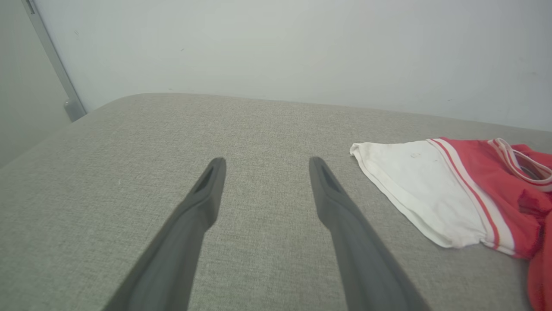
How far away does pixel (x=484, y=201) sit from the point where this was shot? No need to be exact. -> Somewhere near 186mm.
What's the range from the camera to pixel (x=322, y=214)? No need to be exact. -> That's 82mm.
Has pixel (x=101, y=122) got more than 700mm of space between it and the camera? -> no
does pixel (x=74, y=271) sit closer to the lens than pixel (x=100, y=153) does -> yes
Find the real distance, not the image one, between pixel (x=480, y=287) and pixel (x=101, y=122). No need to be exact. -> Straight line: 484mm.
Does pixel (x=480, y=287) appear deeper in the image than pixel (x=430, y=198)? -> no
